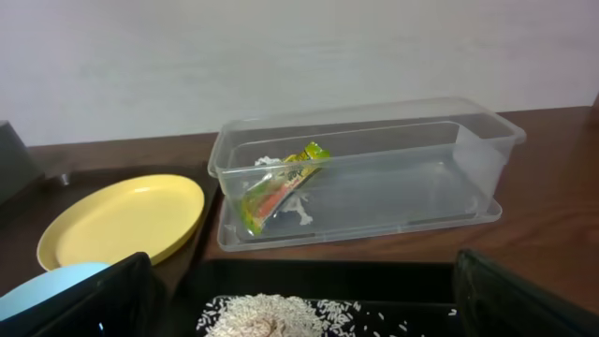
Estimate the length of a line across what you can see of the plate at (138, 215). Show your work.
Physical span ≈ 18.3 cm
Opposite edges: (49, 225), (198, 216)
Apparent span = sqrt((198 - 49)^2 + (225 - 216)^2) = 149 px
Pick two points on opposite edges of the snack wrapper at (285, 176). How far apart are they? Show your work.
Physical span ≈ 12.9 cm
Opposite edges: (244, 222), (316, 144)
Apparent span = sqrt((316 - 244)^2 + (222 - 144)^2) = 106 px
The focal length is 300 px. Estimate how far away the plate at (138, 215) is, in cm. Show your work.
Depth = focal length * physical span / apparent span = 300 * 18.3 / 149 = 36.8 cm
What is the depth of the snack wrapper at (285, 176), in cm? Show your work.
Depth = focal length * physical span / apparent span = 300 * 12.9 / 106 = 36.5 cm
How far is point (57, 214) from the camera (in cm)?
41.4
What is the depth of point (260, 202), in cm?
33.7
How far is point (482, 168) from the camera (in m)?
0.346
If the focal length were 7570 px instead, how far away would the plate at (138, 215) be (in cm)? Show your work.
Depth = focal length * physical span / apparent span = 7570 * 18.3 / 149 = 929.7 cm
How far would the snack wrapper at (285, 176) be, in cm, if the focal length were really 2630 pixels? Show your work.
Depth = focal length * physical span / apparent span = 2630 * 12.9 / 106 = 320.1 cm
